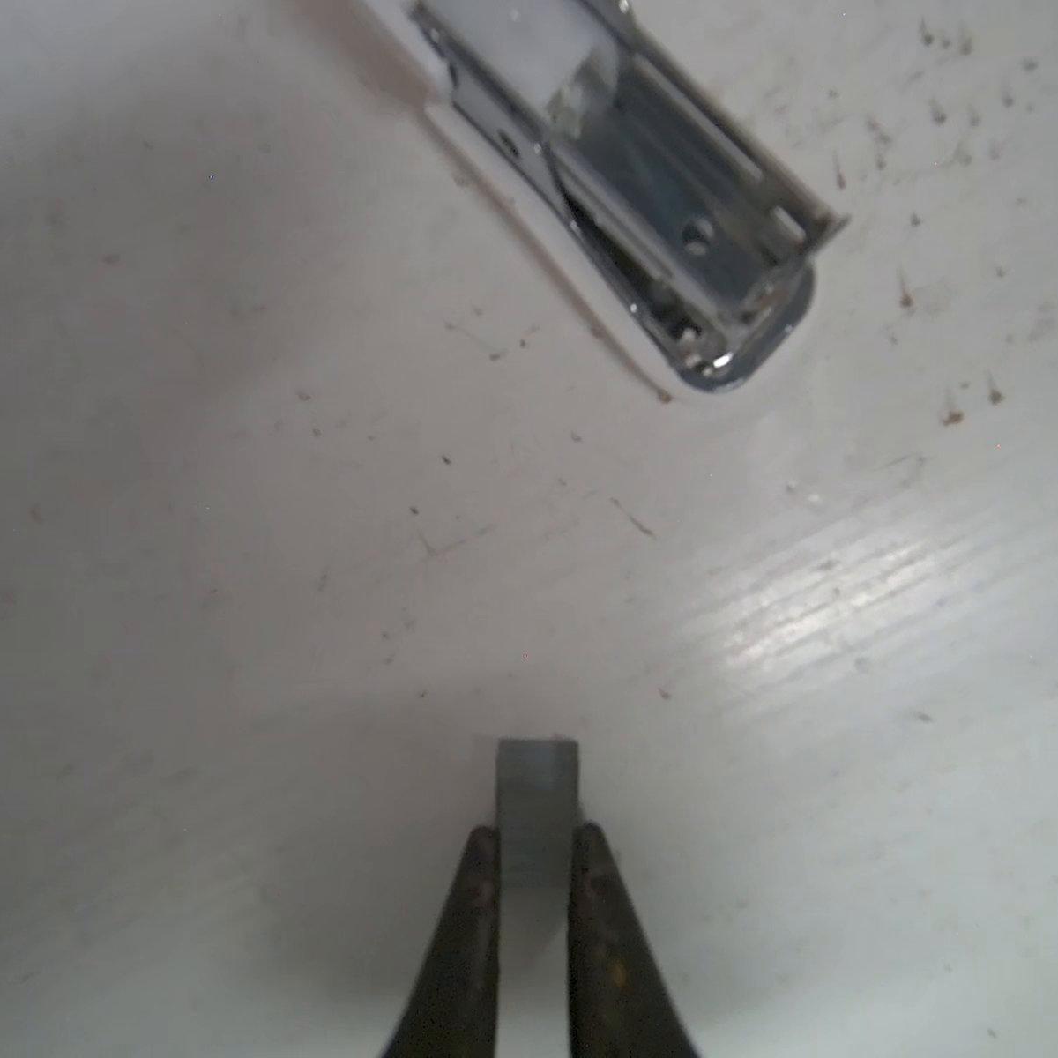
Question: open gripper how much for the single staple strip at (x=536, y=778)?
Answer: roughly 0.014 m

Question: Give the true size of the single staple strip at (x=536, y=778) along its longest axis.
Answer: About 0.024 m, I think.

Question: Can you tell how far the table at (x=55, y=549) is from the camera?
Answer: Roughly 0.094 m from the viewpoint.

